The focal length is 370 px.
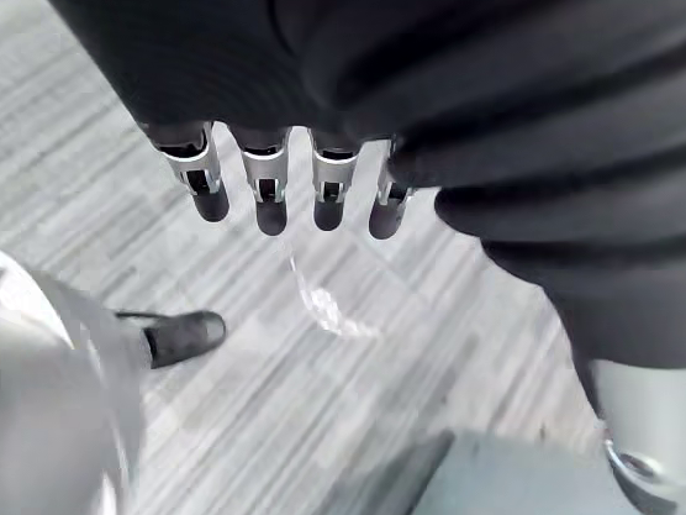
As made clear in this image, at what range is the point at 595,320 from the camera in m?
0.104

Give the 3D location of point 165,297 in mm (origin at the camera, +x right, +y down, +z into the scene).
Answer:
(-262, 59, 558)

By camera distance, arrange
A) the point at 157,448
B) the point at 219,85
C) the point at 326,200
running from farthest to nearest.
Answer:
the point at 157,448 > the point at 326,200 > the point at 219,85

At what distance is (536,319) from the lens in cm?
73.1

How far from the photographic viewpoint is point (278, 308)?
23.71 inches

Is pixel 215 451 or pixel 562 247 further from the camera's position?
pixel 215 451

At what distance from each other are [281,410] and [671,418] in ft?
1.758

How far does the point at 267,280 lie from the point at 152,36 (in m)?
0.542

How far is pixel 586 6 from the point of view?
0.048m

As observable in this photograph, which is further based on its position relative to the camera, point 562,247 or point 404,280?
point 404,280

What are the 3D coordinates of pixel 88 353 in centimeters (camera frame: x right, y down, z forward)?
(-15.9, 6.0, 23.5)

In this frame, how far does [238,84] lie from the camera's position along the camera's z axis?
0.085 m

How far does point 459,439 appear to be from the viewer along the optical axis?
0.616 m

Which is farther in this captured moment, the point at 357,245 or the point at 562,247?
the point at 357,245

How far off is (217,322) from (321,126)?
51.5cm

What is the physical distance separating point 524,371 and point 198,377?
577 mm

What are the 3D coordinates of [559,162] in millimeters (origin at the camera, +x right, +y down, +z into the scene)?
(40, -17, 68)

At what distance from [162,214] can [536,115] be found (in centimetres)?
59.4

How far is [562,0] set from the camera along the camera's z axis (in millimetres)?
49

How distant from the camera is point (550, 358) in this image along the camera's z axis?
2.352 ft

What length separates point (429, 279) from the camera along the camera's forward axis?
680mm

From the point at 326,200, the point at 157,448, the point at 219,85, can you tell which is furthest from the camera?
the point at 157,448

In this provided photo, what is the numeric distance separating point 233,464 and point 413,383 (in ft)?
1.026
